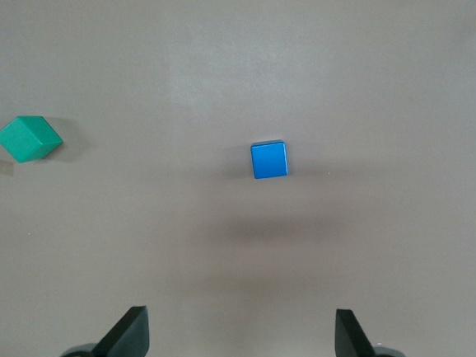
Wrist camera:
Say how far the tool tip is from the blue block seen at [269, 158].
1. 22.1cm 2. 32.7cm 3. 15.0cm 4. 10.2cm
2
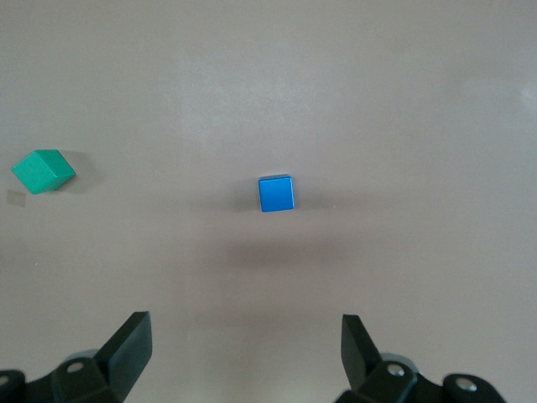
Say how far the tool tip is from the blue block seen at [277, 197].
1. 62.8cm 2. 33.6cm
2
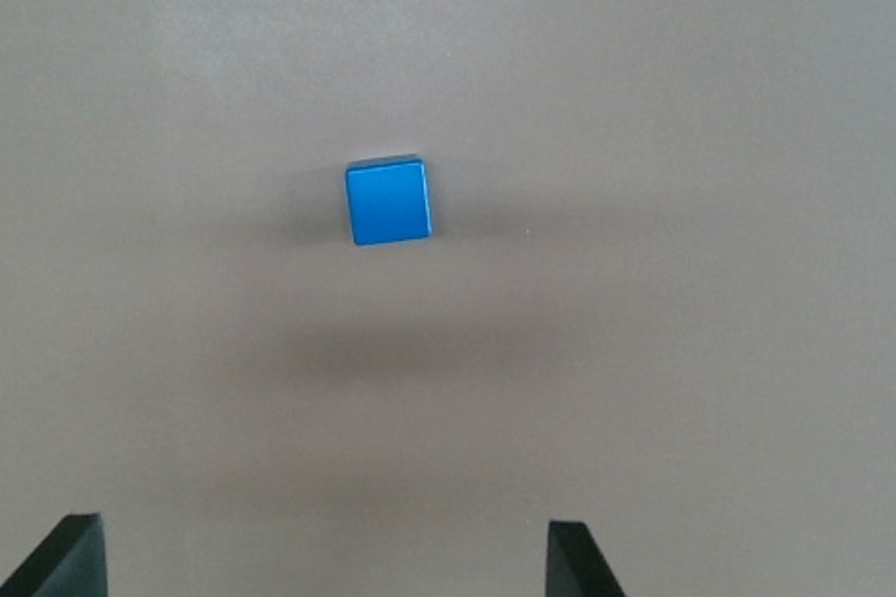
Say how far the tool tip is from the blue block seen at [387, 189].
1. 177.2cm 2. 101.0cm 3. 32.9cm 4. 57.6cm
3
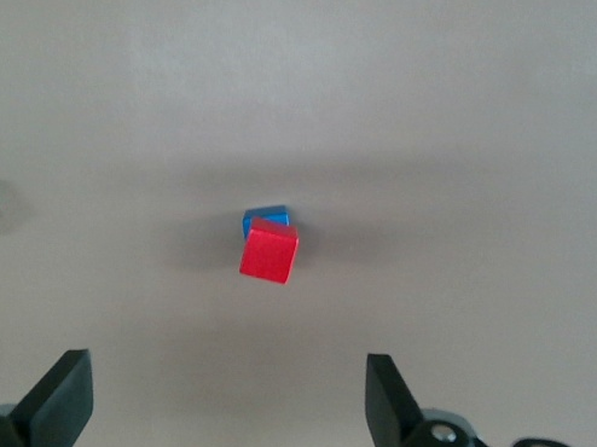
Say how far the tool tip is from the blue block seen at [276, 214].
1. 24.0cm 2. 16.3cm 3. 35.4cm
3
